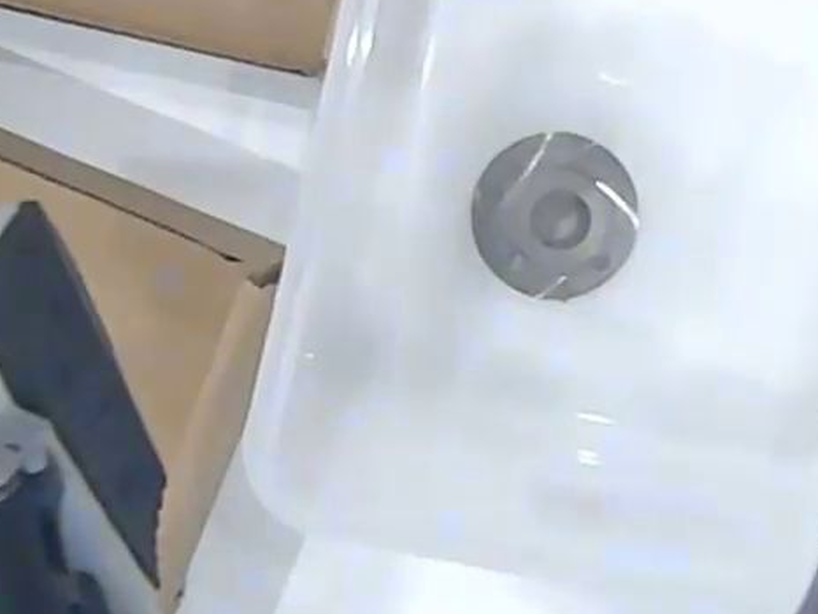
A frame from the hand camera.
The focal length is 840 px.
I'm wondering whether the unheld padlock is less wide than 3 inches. I don't see any unheld padlock in this image.
